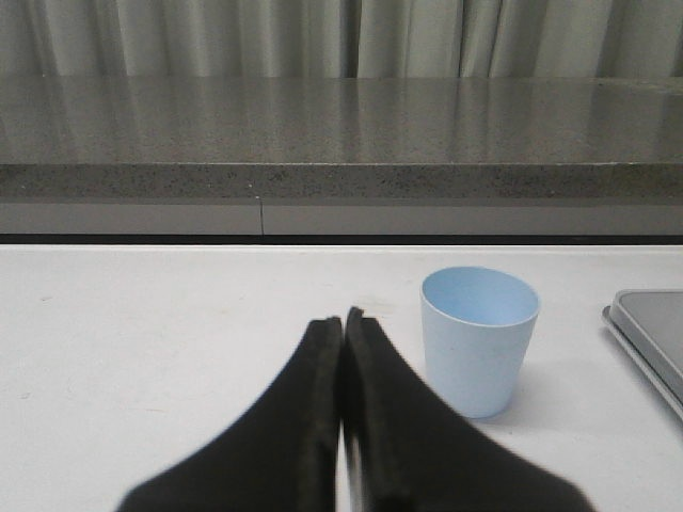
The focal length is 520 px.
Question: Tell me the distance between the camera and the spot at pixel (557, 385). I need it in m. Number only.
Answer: 0.386

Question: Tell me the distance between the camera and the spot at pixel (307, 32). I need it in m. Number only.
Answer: 1.122

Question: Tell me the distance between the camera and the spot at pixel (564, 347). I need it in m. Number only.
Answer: 0.426

